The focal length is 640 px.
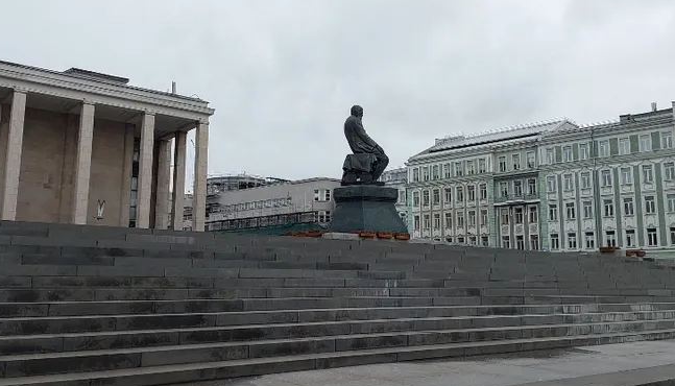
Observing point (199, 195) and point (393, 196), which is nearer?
point (393, 196)

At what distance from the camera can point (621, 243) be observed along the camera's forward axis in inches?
2121

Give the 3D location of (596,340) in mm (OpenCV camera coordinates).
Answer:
(4849, 2763, 11981)

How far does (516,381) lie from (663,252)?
49.6 m

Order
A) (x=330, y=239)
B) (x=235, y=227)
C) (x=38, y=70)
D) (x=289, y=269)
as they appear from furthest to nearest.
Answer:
(x=235, y=227), (x=38, y=70), (x=330, y=239), (x=289, y=269)

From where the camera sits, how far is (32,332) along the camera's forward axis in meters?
7.99

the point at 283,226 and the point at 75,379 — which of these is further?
the point at 283,226

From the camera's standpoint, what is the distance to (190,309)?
9.62 metres

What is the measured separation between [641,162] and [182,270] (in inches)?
2020

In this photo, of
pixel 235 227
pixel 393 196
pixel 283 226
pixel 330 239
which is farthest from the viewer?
pixel 235 227

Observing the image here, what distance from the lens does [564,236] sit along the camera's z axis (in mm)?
58207

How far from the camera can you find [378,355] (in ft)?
29.8

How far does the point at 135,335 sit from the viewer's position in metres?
8.12

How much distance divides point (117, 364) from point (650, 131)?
5484 centimetres

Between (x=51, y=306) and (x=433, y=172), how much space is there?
207ft

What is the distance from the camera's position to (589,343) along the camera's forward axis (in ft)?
38.8

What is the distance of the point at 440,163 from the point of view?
69414 millimetres

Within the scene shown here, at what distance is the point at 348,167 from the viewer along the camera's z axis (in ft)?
78.3

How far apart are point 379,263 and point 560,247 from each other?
157ft

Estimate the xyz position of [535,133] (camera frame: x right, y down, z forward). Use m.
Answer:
(20.18, -6.11, 64.51)

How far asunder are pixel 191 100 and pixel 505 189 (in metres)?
35.1

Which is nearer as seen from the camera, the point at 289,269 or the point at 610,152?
the point at 289,269

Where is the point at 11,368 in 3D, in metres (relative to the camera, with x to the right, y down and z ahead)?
(-3.43, 1.85, 6.80)
